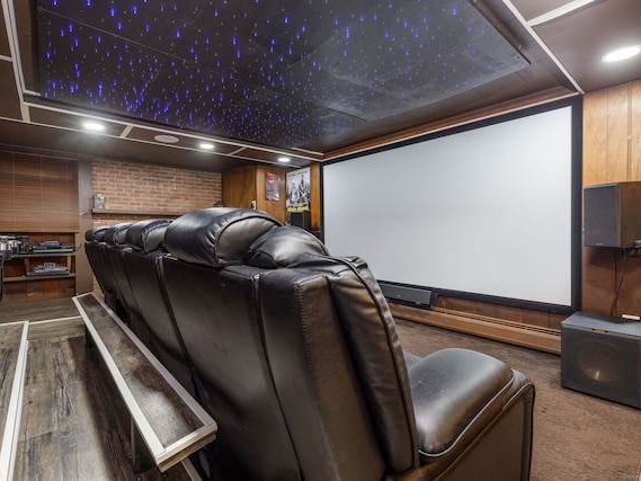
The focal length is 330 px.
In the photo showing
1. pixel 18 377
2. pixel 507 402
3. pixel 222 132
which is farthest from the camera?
pixel 222 132

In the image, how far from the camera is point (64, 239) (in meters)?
5.03

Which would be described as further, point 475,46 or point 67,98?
point 67,98

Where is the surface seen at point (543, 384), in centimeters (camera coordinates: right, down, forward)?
(164, 106, 242)

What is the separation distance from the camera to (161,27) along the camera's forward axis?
80.7 inches

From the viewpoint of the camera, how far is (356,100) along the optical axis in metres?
3.20

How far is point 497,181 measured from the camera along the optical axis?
339 cm

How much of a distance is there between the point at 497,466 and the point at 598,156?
9.53ft

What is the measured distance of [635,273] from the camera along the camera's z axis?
2648 millimetres

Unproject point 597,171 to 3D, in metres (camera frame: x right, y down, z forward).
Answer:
(2.35, -0.58, 2.80)

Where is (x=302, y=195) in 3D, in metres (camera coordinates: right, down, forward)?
(-0.32, -0.81, 5.93)

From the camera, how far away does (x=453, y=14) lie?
76.2 inches

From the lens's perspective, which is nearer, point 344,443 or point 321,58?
point 344,443

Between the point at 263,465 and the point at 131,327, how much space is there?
70.3 inches

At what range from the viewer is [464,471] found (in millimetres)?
883

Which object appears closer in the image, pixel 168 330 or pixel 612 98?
pixel 168 330

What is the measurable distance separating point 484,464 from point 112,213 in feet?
19.1

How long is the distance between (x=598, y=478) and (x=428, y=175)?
309 centimetres

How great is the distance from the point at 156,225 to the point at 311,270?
99 cm

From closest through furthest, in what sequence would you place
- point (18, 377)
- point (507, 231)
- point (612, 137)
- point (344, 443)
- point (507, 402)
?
point (344, 443) → point (507, 402) → point (18, 377) → point (612, 137) → point (507, 231)

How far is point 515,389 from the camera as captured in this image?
3.46 feet

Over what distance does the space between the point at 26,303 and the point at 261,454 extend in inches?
210

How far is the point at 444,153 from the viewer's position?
3.83 meters
